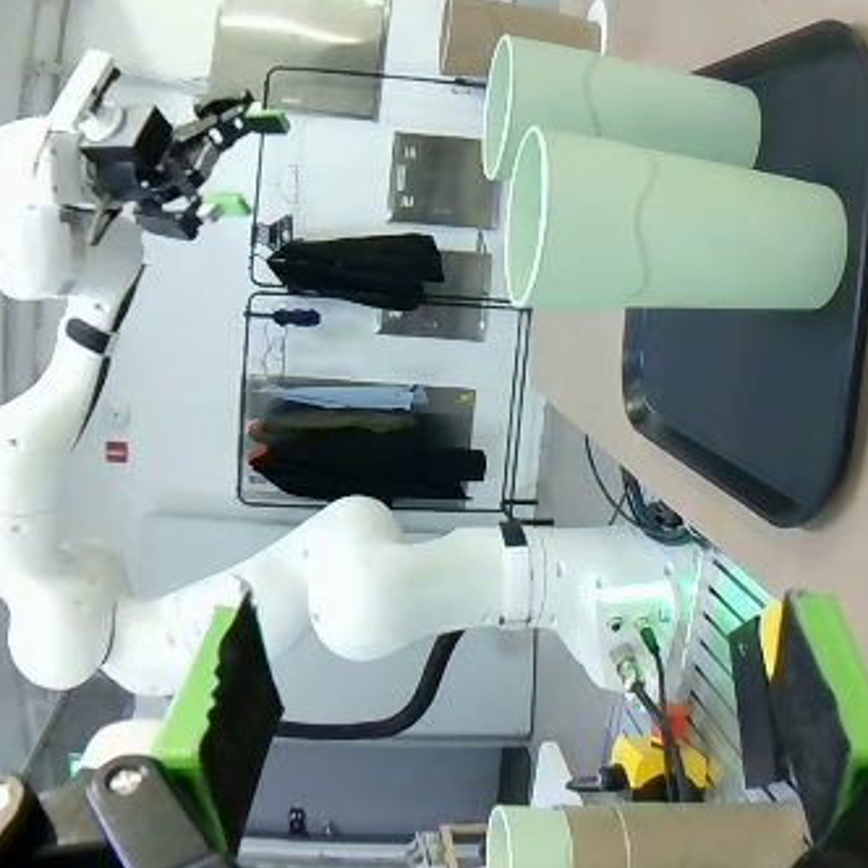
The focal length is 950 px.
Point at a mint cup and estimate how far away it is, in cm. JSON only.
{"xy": [615, 226], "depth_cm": 41.6}
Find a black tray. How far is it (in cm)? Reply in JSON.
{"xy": [743, 393], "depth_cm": 55.9}
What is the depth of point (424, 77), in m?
4.278
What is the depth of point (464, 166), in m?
4.311
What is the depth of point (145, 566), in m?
4.179
